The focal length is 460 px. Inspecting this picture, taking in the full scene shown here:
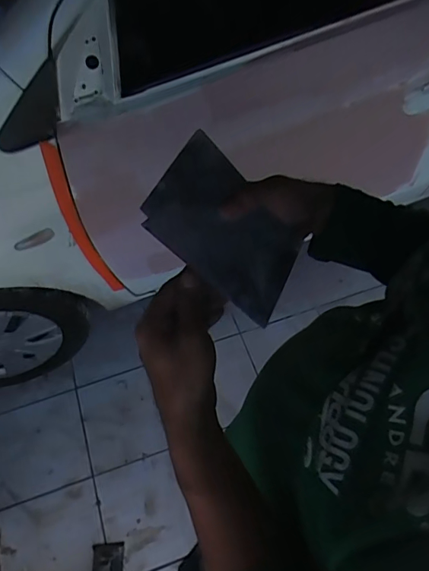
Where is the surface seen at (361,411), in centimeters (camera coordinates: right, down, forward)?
(7.9, 6.8, 24.5)

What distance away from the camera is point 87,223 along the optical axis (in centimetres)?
104.1

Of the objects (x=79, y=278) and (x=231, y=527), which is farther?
(x=79, y=278)

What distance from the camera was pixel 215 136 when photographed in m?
0.989

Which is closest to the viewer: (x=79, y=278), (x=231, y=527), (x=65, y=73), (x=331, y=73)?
(x=231, y=527)

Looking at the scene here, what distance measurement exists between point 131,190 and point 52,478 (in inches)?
37.34

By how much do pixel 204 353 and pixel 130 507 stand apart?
3.878ft

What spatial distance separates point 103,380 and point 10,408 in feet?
1.051

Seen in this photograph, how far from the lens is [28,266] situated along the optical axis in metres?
1.073

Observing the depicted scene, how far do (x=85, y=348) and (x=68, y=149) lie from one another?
33.84 inches

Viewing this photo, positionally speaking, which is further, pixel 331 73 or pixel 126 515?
pixel 126 515

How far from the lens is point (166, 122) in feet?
3.033

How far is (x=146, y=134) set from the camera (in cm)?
92.1

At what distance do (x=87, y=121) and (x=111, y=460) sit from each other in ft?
3.418

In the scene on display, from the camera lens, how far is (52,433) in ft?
4.902

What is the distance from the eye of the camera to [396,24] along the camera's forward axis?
909 mm

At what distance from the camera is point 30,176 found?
1.155 meters

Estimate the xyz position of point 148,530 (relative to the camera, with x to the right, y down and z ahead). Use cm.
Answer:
(-19.4, 72.3, 134.2)

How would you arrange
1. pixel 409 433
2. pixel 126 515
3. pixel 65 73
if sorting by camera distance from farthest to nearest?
pixel 126 515, pixel 65 73, pixel 409 433

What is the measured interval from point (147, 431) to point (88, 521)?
0.997 ft

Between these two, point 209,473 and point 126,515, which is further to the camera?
point 126,515

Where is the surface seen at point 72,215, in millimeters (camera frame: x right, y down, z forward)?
(-311, -154, 999)

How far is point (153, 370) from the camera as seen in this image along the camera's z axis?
0.388 metres
